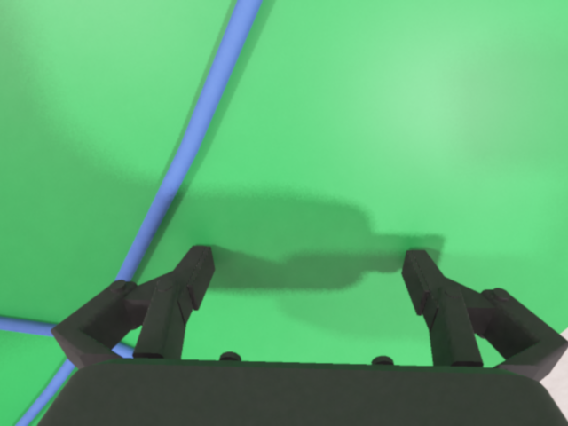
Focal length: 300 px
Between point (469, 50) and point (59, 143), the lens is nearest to point (469, 50).
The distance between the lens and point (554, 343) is 7.5 cm.
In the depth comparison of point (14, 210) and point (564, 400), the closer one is point (14, 210).
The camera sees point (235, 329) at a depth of 14.9 cm.
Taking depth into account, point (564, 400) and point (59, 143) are 245.7 cm apart.
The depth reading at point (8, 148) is 10.7 cm.
